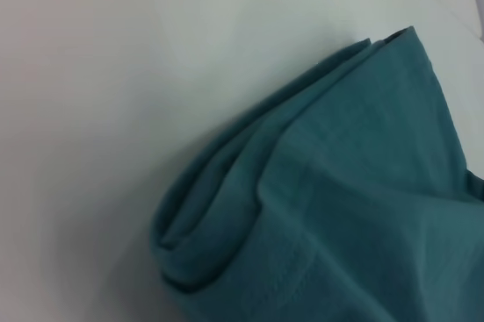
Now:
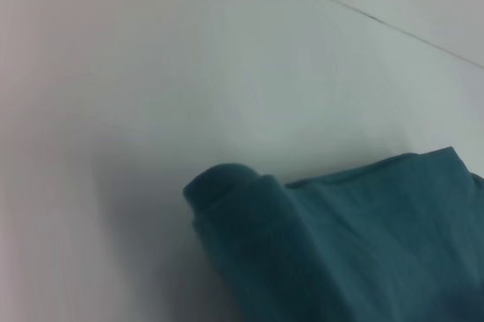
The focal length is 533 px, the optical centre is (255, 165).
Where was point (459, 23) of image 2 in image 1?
out of view
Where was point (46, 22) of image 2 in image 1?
out of view
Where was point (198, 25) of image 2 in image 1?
out of view
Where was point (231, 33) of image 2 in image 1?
out of view
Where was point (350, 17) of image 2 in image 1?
out of view
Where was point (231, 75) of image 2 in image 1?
out of view
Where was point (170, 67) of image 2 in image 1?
out of view
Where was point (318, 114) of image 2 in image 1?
out of view
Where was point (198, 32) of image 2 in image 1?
out of view
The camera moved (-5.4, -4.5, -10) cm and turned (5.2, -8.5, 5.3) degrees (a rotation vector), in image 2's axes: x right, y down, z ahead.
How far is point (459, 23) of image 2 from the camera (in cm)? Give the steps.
Match in image 1: out of view, so can't triangulate
Depth by eye ≈ 58.0 cm
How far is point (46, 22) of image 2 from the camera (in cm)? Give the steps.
Match in image 1: out of view, so can't triangulate
Depth by eye ≈ 22.9 cm
